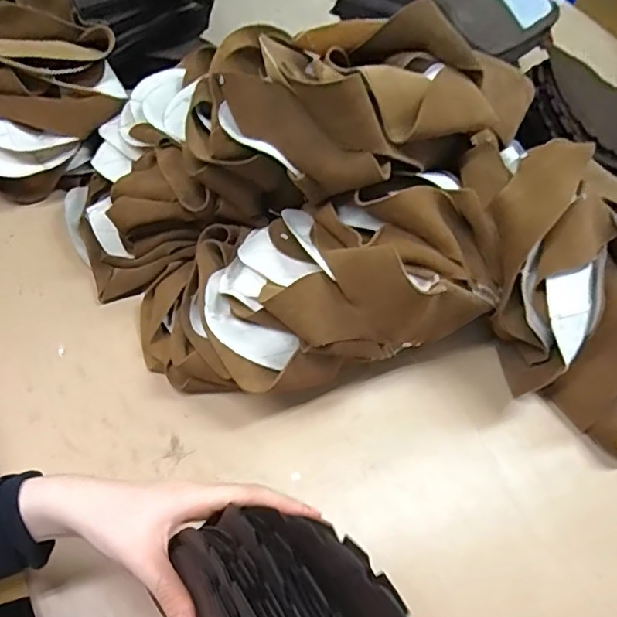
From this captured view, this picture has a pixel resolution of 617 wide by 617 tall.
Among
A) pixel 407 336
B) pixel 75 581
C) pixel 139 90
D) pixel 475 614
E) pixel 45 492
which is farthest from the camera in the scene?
pixel 139 90

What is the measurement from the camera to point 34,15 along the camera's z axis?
23.60 inches

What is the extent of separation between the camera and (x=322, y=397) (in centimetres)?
55.8

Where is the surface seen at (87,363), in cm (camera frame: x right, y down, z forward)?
(-22.3, 5.5, 51.7)

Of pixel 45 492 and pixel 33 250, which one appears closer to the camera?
pixel 45 492

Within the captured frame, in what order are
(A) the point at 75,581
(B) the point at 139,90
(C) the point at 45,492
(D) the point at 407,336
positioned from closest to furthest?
1. (C) the point at 45,492
2. (A) the point at 75,581
3. (D) the point at 407,336
4. (B) the point at 139,90

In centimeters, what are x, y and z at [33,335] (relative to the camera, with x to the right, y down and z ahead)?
(-28.2, 2.7, 52.1)

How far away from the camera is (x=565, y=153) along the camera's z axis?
591 mm

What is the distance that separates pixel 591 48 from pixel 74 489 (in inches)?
43.00

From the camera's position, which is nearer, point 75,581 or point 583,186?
point 75,581

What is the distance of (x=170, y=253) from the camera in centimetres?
58.3

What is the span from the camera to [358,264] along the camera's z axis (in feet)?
1.652

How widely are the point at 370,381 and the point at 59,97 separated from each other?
0.464 metres

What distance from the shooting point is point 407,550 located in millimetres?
481

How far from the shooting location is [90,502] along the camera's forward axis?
12.57 inches

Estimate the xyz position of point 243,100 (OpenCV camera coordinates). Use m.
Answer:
(-0.064, -0.179, 0.522)

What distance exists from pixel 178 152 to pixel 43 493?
1.223 feet

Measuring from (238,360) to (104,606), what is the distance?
23.6 cm

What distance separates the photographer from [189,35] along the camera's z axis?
31.71 inches

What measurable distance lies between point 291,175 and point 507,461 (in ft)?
1.121

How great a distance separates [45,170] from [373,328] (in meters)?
0.405

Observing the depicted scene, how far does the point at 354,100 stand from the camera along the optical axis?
0.490 m

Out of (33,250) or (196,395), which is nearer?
(196,395)
